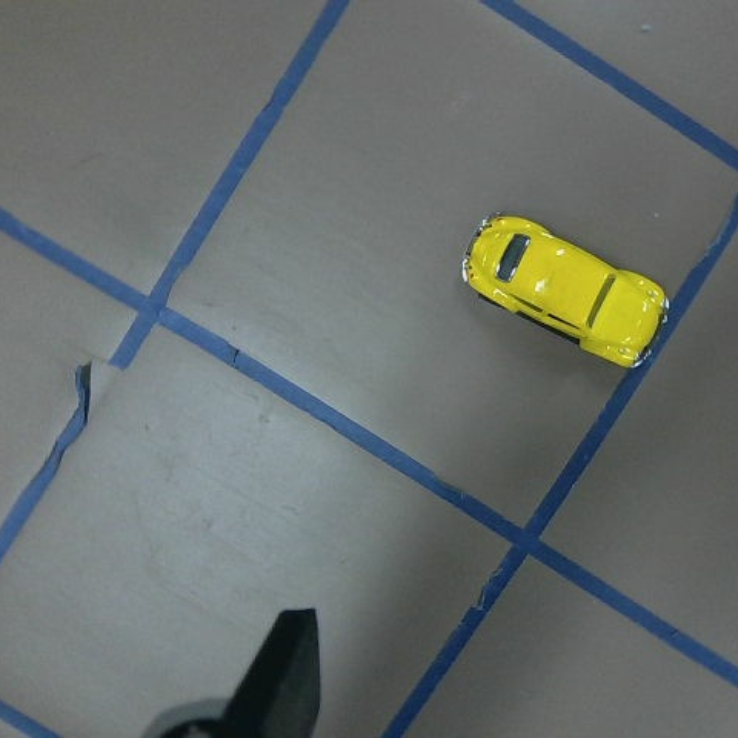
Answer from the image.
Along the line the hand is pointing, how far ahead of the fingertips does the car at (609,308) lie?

21.6cm

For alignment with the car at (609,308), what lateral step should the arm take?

right: 5.5cm

